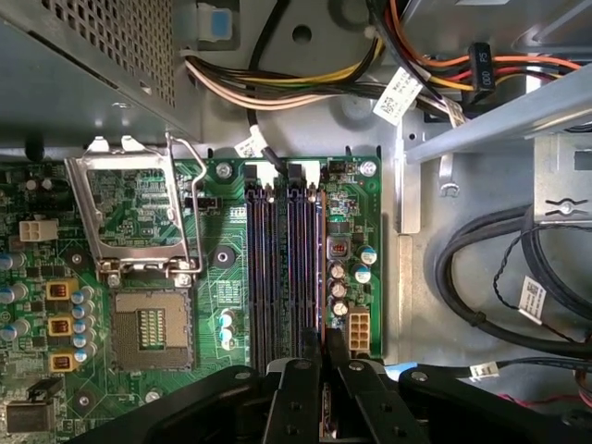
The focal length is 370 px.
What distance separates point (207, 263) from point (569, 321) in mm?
197

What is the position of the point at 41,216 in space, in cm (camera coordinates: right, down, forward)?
(-12.7, -0.5, 18.0)

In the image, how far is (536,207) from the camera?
14.2 centimetres

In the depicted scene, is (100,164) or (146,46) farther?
(100,164)

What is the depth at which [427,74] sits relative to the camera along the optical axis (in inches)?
5.85

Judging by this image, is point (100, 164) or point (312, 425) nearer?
point (312, 425)

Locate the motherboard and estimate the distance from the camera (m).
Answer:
(138, 278), 0.184 m

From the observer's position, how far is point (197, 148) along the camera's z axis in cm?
19.1

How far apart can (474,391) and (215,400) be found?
0.215ft

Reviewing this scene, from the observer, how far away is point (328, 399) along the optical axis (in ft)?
0.40

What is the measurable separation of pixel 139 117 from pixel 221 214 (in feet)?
0.21

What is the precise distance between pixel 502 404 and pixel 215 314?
136mm

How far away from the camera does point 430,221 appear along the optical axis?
0.20m

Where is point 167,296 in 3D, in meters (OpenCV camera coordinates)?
(-0.065, 0.035, 0.184)

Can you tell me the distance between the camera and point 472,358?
0.20 m

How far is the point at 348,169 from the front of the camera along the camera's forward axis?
18.3 cm

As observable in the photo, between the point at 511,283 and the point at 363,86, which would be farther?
the point at 511,283

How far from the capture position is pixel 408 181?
187mm
